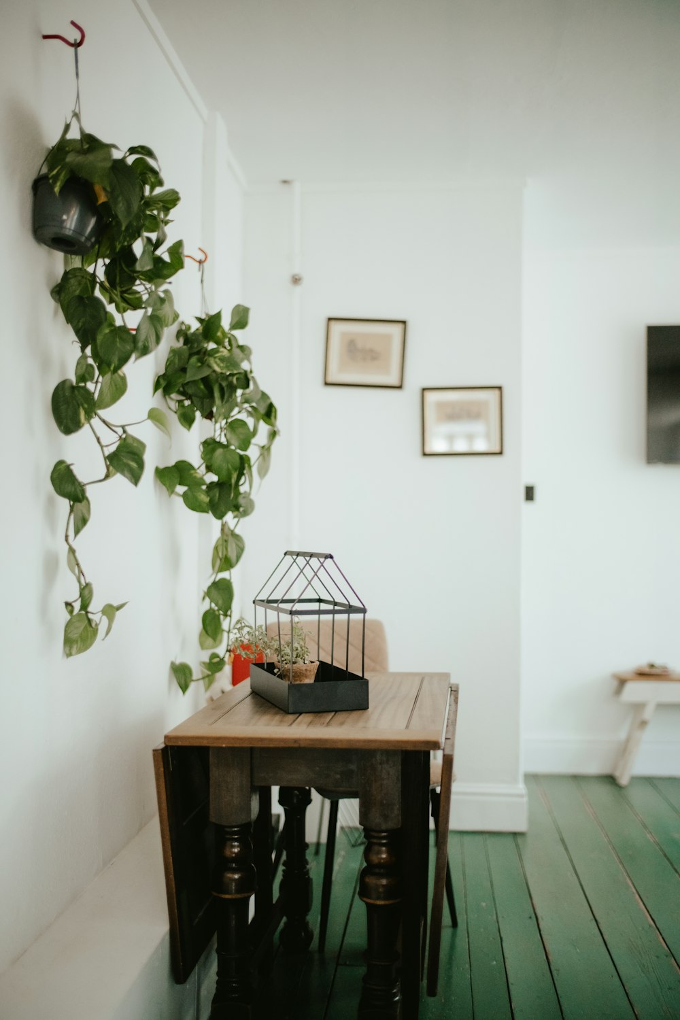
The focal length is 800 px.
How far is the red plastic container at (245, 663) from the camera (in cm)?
286.1
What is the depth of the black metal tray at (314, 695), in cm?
186.1
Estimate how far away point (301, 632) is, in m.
1.882
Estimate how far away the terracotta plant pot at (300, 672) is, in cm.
192.0
